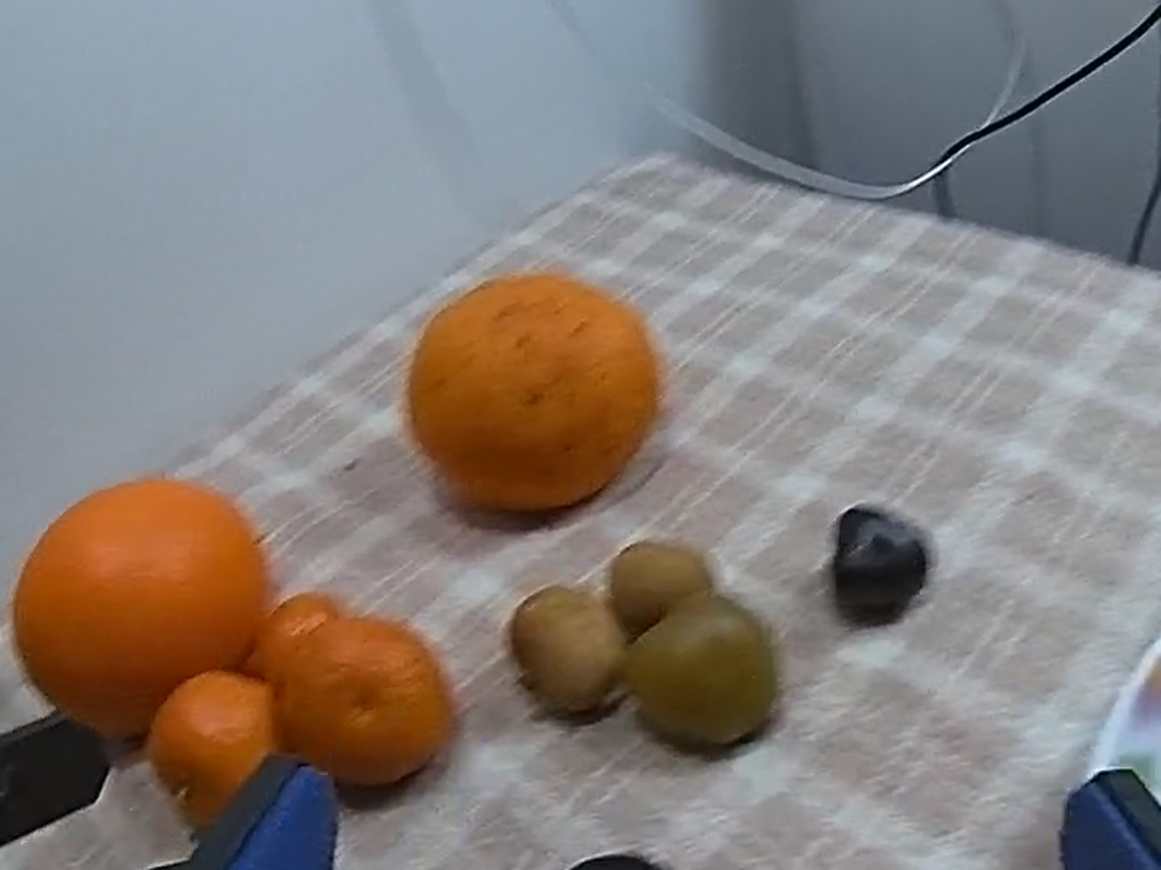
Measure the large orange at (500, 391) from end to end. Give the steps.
Real span ≈ 7.0 cm
Endpoints: (407, 391), (660, 391)
Span in the image = 660 - 407 = 253 px
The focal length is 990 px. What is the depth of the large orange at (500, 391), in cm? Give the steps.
Distance from the camera = focal length × real span / span in the image = 990 × 7.0 / 253 = 27.4 cm
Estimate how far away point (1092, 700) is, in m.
0.202
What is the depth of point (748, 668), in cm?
20.6
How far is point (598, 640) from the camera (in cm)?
21.9
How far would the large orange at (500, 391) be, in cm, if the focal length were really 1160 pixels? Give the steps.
Distance from the camera = focal length × real span / span in the image = 1160 × 7.0 / 253 = 32.1 cm
